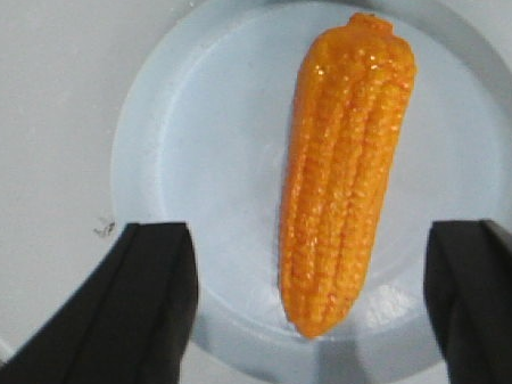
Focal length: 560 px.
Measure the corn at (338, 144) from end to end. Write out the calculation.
Actual size ≈ 12.8 cm
Opposite edges: (294, 323), (371, 15)
Apparent size = sqrt((371 - 294)^2 + (323 - 15)^2) = 317 px
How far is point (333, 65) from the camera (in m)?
0.204
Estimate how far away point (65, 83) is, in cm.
26.6
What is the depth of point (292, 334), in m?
0.263
